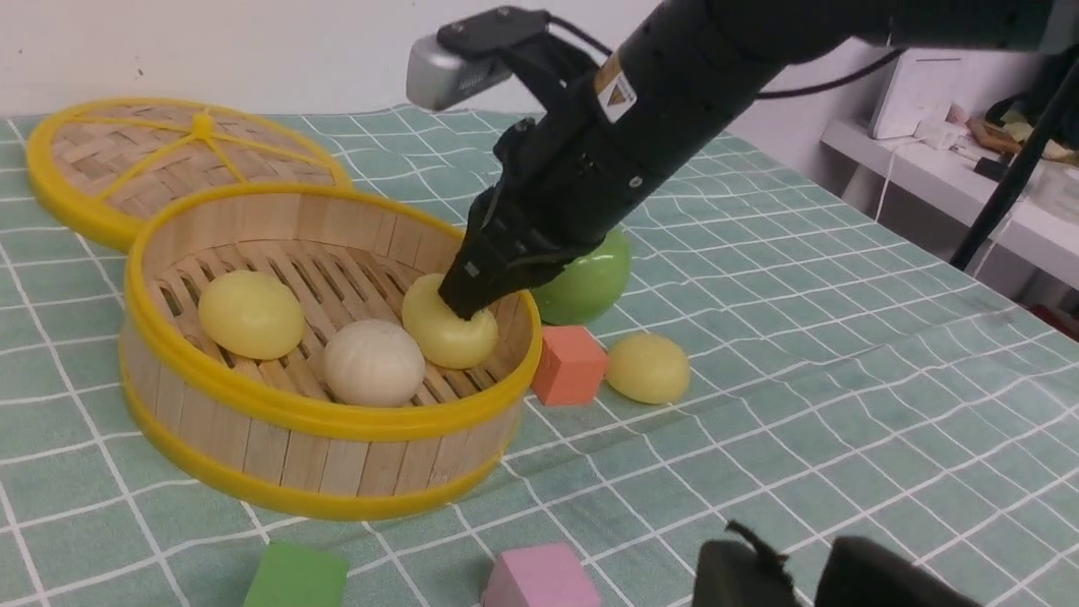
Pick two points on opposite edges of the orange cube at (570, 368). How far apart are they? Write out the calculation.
True size ≈ 4.9 cm
Endpoints: (564, 405), (579, 326)
Size in pixels = sqrt((579 - 564)^2 + (405 - 326)^2) = 80 px
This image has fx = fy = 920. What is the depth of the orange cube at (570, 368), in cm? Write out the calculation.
Depth = focal length * true size / size in pixels = 920 * 4.9 / 80 = 56.4 cm
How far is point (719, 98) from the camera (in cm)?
37.5
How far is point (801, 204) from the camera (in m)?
0.989
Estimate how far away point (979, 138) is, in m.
1.267
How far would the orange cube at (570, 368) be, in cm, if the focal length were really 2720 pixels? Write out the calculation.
Depth = focal length * true size / size in pixels = 2720 * 4.9 / 80 = 166.6 cm
